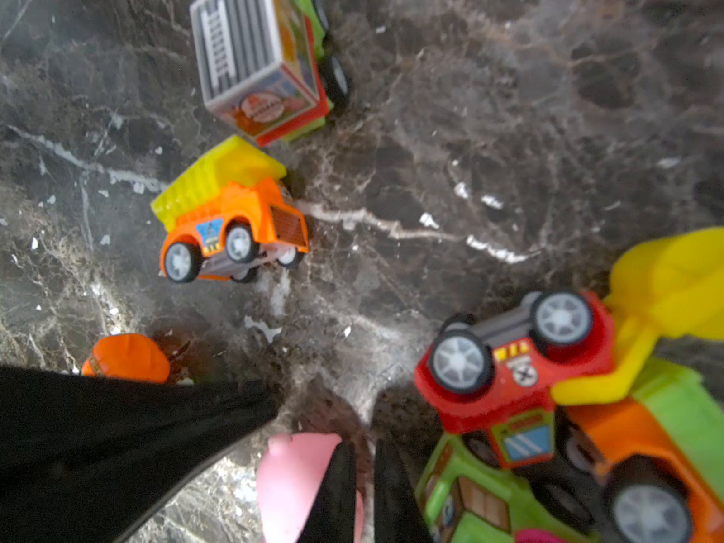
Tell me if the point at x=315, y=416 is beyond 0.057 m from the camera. Yes
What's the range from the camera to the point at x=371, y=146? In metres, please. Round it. Close to 0.11 m.
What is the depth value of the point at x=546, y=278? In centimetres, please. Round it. 9 cm, roughly.
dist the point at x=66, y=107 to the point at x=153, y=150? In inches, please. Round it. Roughly 3 in in a straight line.
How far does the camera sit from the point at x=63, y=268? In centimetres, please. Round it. The camera is 17 cm from the point at x=63, y=268.
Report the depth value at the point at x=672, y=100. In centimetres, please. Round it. That's 8 cm.
